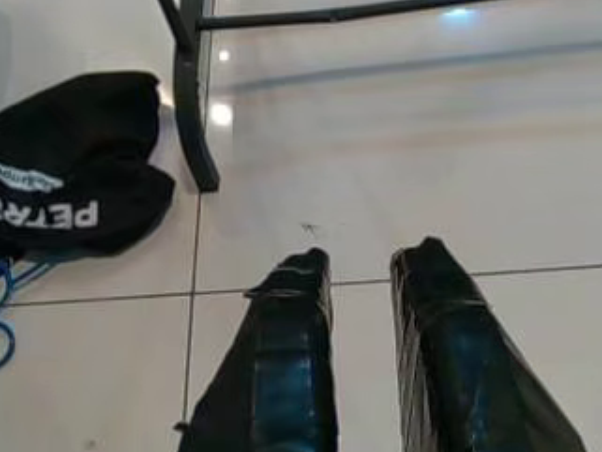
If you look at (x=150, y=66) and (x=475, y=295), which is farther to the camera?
(x=150, y=66)

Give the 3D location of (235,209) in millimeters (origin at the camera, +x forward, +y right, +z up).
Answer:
(870, -76, 22)

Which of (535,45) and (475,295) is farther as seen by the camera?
(535,45)

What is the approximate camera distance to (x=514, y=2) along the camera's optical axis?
0.928 meters

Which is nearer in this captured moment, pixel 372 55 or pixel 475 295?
pixel 475 295

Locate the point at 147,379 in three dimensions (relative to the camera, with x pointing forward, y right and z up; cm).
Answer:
(80.6, -16.4, -16.1)

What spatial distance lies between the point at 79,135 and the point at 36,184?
76 mm

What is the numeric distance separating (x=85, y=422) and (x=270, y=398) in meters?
0.785

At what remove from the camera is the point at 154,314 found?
0.834m

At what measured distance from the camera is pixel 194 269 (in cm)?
84.8

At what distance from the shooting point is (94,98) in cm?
90.8

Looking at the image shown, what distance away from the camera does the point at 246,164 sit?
89.3cm

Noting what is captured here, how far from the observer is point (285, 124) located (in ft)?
2.973

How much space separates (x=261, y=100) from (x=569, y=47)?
37.3 centimetres

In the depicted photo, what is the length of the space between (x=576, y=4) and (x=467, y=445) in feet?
3.111

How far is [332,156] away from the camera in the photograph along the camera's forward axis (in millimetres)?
878

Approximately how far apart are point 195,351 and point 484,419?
2.497 feet

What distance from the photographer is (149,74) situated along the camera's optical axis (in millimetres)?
931

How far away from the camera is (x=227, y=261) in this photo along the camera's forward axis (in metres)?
0.846

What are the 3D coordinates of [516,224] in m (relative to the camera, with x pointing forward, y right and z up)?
(0.810, 0.230, 0.004)

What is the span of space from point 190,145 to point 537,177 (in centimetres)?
38.2
